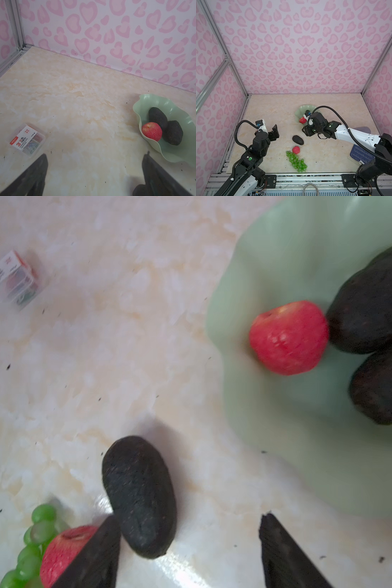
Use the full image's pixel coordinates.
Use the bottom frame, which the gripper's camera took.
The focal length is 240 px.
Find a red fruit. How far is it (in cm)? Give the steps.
Position in the image: (288, 337)
Edge pixels: (279, 306), (302, 372)
Size in the image = √((302 - 279)² + (372 - 306)²) = 70 px
Real size ≈ 5.0 cm
Depth = focal length × real size / size in the image = 240 × 5.0 / 70 = 17.1 cm
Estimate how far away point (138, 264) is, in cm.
28.6
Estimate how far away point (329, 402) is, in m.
0.20
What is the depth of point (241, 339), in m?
0.19
